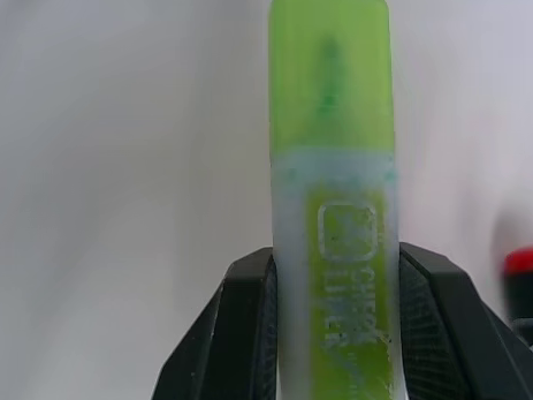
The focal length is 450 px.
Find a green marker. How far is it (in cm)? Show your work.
Position in the image: (334, 178)
Edge pixels: (274, 244), (397, 242)
Size in pixels = √((397 - 274)² + (244 - 242)²) = 123 px
Physical size ≈ 2.4 cm
Distance from the camera = focal length · physical size / size in pixels = 450 · 2.4 / 123 = 8.8 cm
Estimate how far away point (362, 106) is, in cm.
8.7
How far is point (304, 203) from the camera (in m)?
0.08
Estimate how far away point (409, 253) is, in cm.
8.5
